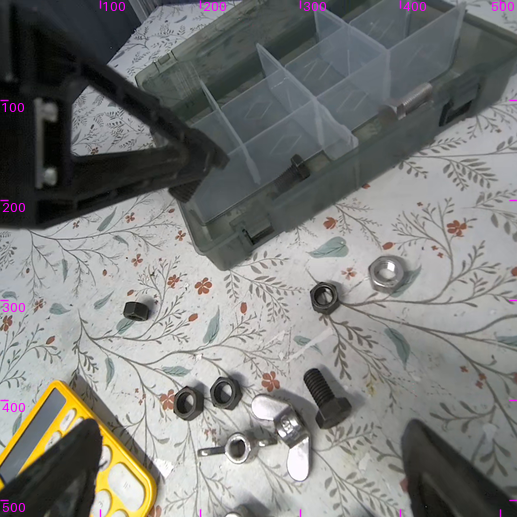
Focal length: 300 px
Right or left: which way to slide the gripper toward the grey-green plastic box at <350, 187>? right
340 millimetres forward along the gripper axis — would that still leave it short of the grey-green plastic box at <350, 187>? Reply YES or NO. NO
